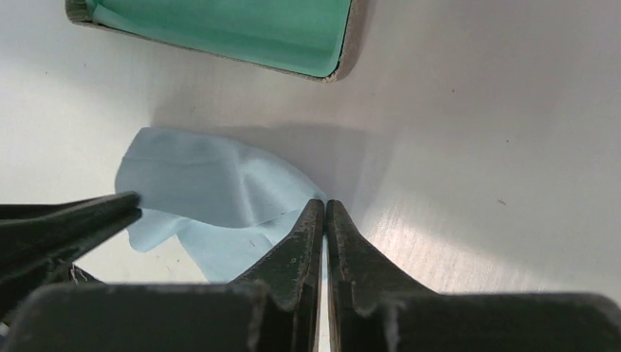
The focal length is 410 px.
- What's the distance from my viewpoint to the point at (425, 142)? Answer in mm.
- 161 mm
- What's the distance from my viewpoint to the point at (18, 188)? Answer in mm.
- 299 mm
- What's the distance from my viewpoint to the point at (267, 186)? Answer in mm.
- 192 mm
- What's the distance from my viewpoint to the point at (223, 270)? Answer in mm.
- 227 mm
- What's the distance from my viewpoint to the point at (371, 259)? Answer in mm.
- 90 mm
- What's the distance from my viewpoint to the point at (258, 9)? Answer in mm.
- 182 mm
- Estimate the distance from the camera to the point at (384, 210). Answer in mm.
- 175 mm
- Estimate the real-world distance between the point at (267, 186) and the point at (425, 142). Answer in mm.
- 75 mm
